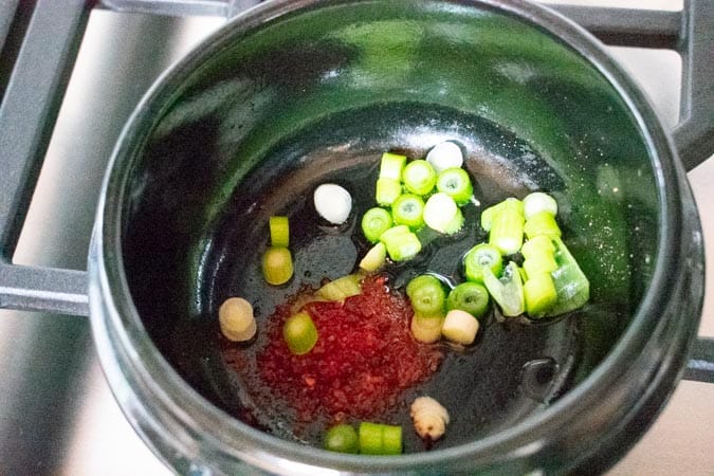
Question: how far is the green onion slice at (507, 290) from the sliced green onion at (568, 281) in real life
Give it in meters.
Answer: 0.015 m

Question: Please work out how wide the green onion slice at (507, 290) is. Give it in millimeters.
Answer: 8 mm

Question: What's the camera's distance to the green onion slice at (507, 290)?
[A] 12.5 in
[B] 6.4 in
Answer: A

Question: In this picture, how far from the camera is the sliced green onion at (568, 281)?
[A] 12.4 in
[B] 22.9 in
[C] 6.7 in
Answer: A

